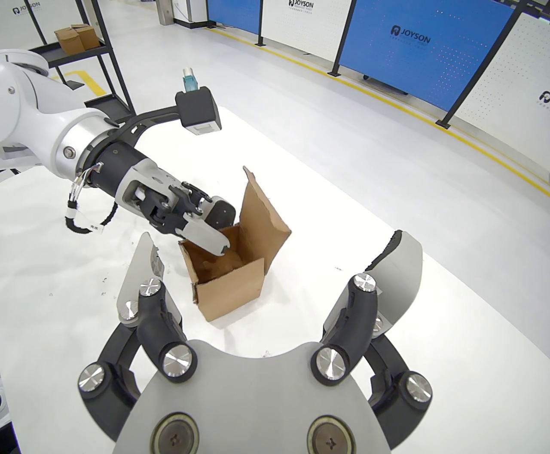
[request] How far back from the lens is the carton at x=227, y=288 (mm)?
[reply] 221
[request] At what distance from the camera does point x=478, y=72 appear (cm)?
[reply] 151.4
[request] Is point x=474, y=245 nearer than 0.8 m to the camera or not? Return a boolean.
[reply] false
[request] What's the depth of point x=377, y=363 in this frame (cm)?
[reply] 7.5
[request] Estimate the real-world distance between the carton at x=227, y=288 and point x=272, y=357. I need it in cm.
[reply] 16.9
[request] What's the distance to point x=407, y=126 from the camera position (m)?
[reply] 1.805
